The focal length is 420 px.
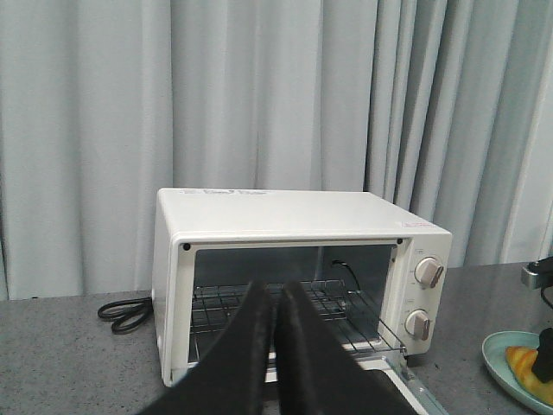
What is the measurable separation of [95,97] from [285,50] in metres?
0.316

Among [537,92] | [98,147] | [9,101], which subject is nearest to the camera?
[9,101]

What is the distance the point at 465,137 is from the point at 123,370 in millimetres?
780

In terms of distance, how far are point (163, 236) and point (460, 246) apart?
735 mm

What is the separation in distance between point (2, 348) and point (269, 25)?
0.618m

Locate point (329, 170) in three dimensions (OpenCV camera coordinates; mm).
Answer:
(101, -38, 822)

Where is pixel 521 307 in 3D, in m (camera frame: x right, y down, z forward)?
(0.468, 0.224, 0.824)

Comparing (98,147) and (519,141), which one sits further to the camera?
(519,141)

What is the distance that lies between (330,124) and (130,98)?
0.354 m

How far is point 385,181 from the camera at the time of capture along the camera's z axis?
0.866m

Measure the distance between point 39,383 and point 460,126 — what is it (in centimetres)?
85.9

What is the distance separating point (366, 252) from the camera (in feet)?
2.034

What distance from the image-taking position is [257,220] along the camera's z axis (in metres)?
0.512

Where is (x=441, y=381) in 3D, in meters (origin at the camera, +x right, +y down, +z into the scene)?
(0.223, 0.259, 0.582)

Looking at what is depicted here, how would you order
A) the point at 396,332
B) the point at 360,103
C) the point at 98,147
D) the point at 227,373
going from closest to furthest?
the point at 227,373
the point at 396,332
the point at 98,147
the point at 360,103

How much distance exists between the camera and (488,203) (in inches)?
38.70

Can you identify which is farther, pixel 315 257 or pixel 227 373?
pixel 315 257

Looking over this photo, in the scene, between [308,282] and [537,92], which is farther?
[537,92]

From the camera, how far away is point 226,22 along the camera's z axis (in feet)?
2.228

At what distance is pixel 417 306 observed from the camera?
0.554 meters

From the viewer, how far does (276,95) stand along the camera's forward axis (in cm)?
74.7

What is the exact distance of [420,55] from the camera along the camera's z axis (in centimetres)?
81.8

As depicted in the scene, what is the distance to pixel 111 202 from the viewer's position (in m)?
0.702
